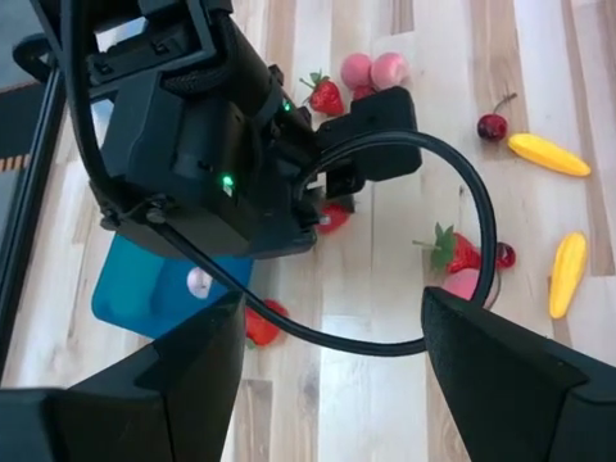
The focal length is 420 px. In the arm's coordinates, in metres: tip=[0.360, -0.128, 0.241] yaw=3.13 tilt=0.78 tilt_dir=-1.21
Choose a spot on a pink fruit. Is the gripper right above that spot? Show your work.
Pink fruit: pixel (356, 69)
Spot straight below the gripper: (412, 364)
Error right in the picture ≈ -0.023 m
Error up in the picture ≈ 0.270 m
Picture right, in the arm's axes = (cos(yaw), sin(yaw)) = (cos(3.13), sin(3.13)) = (-1.000, 0.012)
Picture up, in the arm's axes = (-sin(yaw), cos(yaw)) = (-0.012, -1.000)
Move = error right × picture right + error up × picture up = -0.023 × (-1.000, 0.012) + 0.270 × (-0.012, -1.000) = (0.020, -0.270) m
Goal = tip + move = (0.360, -0.128) + (0.020, -0.270) = (0.380, -0.398) m
Distance to move = √(0.020² + (-0.270)²) = 0.271 m
Lined up (within 0.02 m)? 0.271 ≥ 0.02, so no
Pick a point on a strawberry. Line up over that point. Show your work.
Strawberry: pixel (324, 100)
Spot straight below the gripper: (412, 364)
Error right in the picture ≈ -0.057 m
Error up in the picture ≈ 0.244 m
Picture right, in the arm's axes = (cos(yaw), sin(yaw)) = (cos(3.13), sin(3.13)) = (-1.000, 0.012)
Picture up, in the arm's axes = (-sin(yaw), cos(yaw)) = (-0.012, -1.000)
Move = error right × picture right + error up × picture up = -0.057 × (-1.000, 0.012) + 0.244 × (-0.012, -1.000) = (0.054, -0.245) m
Goal = tip + move = (0.360, -0.128) + (0.054, -0.245) = (0.414, -0.373) m
Distance to move = √(0.054² + (-0.245)²) = 0.251 m
Already lined up (within 0.02 m)? 0.251 ≥ 0.02, so no
